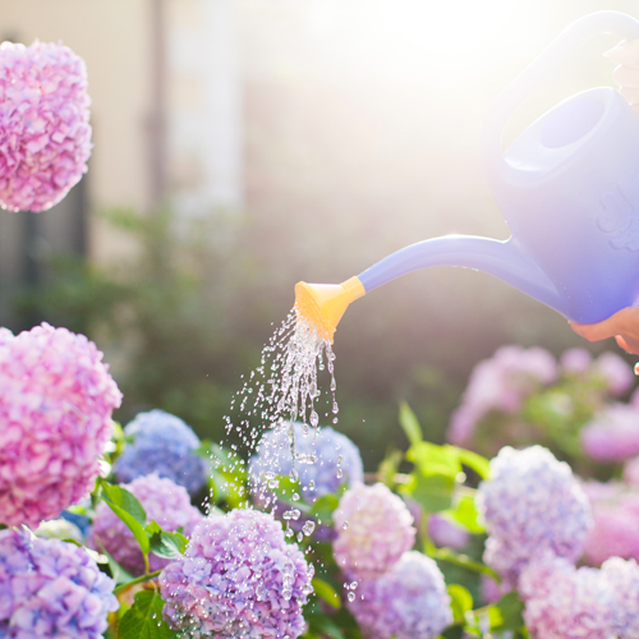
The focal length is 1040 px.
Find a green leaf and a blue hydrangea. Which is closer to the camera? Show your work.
Green leaf: pixel (128, 511), depth ~ 112.4 cm
Blue hydrangea: pixel (309, 464), depth ~ 135.8 cm
Depths: 112.4 < 135.8
Closer: green leaf
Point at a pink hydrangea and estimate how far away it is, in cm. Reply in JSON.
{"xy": [531, 510], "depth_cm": 137.0}
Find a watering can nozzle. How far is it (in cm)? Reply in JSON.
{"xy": [326, 303], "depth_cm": 113.8}
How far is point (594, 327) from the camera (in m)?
1.27
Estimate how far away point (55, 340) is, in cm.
93.9
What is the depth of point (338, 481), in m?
1.38
